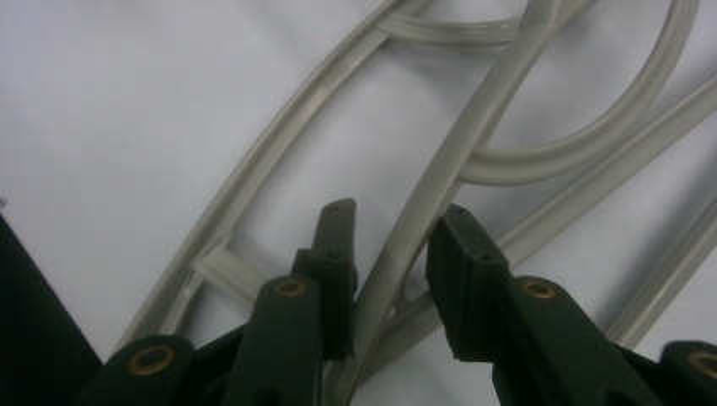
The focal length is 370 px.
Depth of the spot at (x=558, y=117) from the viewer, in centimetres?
14.0 centimetres
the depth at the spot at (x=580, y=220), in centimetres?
13.4 centimetres
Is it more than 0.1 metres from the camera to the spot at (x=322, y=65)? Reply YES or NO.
YES
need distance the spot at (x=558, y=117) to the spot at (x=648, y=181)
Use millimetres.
41 millimetres
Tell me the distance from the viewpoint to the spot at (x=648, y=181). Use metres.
0.138 metres
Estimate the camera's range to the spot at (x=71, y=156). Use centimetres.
13.0 centimetres
